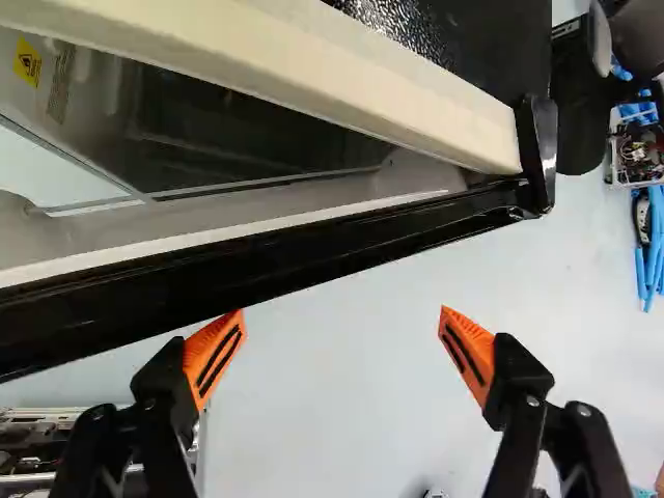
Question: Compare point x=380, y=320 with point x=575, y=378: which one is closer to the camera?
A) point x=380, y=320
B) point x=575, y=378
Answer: A

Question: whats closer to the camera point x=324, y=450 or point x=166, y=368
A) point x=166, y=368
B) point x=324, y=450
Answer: A

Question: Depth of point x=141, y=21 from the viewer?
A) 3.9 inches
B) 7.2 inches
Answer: A

